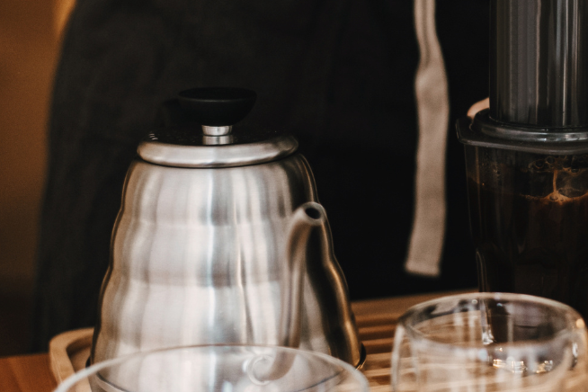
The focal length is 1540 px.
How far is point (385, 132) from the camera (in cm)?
130.6
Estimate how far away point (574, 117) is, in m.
0.93
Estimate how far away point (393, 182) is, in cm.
132.7
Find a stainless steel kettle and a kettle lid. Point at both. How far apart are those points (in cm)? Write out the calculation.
Stainless steel kettle: at (221, 243), depth ~ 91.9 cm
Kettle lid: at (215, 133), depth ~ 94.4 cm
Gap across the image ~ 6.5 cm
Depth gap = 94.4 - 91.9 = 2.5 cm
Total distance = sqrt(gap across the image**2 + depth gap**2) = sqrt(6.5**2 + 2.5**2) = 7.0 cm
